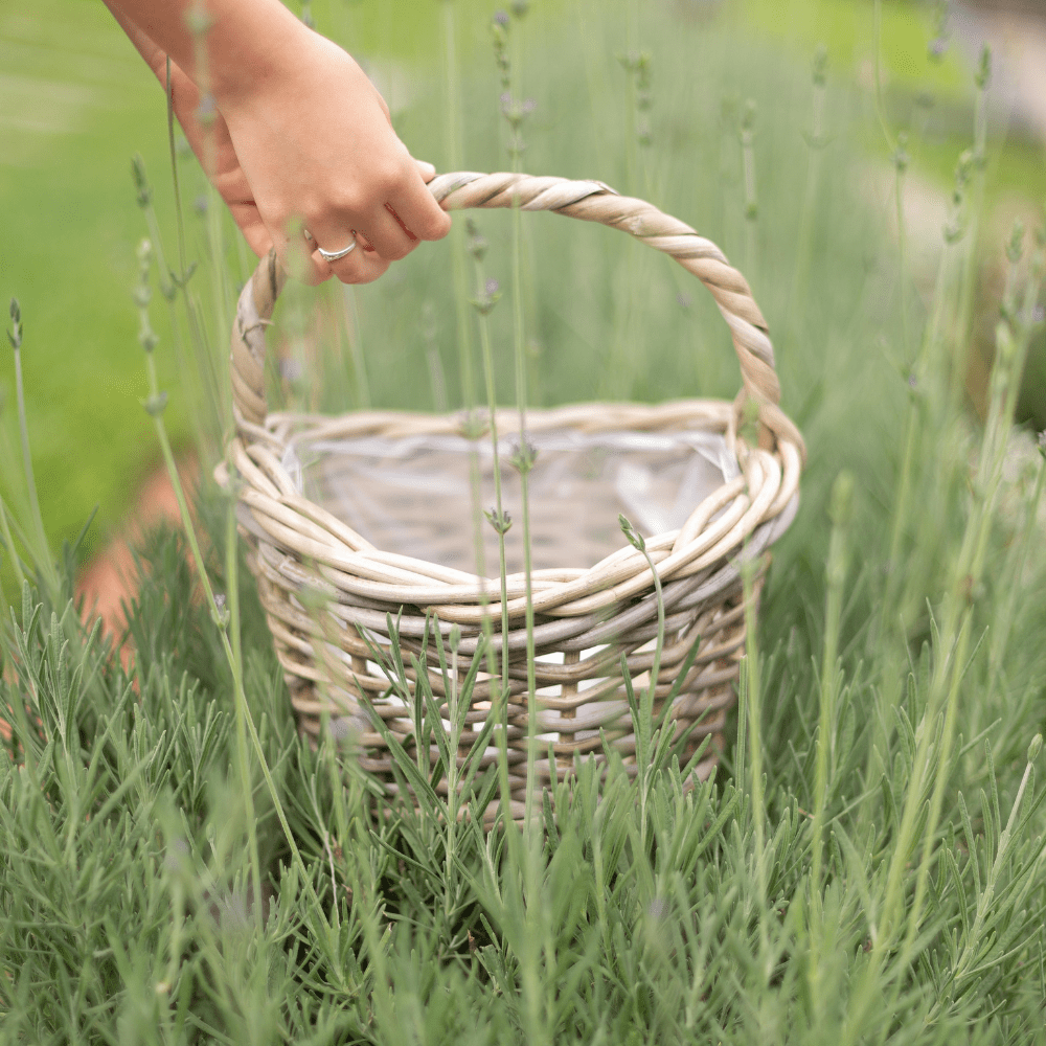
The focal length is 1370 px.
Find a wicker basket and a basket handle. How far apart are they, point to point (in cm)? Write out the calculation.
Wicker basket: pixel (559, 591), depth: about 53.9 cm
Basket handle: pixel (569, 205), depth: about 59.3 cm
Offset across the image: about 16.5 cm
Depth offset = 59.3 - 53.9 = 5.4 cm
Distance = sqrt(offset across the image^2 + depth offset^2) = sqrt(16.5^2 + 5.4^2) = 17.4 cm
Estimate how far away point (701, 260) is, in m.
0.60
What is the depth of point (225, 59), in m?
0.55
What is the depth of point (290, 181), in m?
0.58
